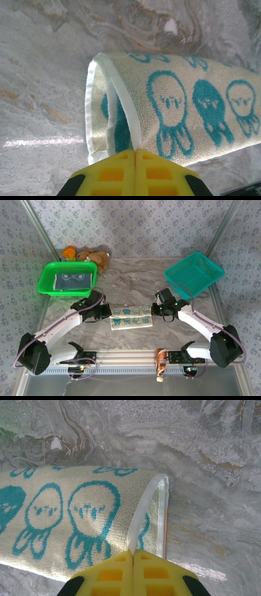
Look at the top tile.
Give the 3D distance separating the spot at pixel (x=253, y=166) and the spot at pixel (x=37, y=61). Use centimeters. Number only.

50.6

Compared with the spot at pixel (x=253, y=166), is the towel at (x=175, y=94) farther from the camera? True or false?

false

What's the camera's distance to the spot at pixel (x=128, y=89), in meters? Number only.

0.103

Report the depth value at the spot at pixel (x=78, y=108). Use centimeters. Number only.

16.8

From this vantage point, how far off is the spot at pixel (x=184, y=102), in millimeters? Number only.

129

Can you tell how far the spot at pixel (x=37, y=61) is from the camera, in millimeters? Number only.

142

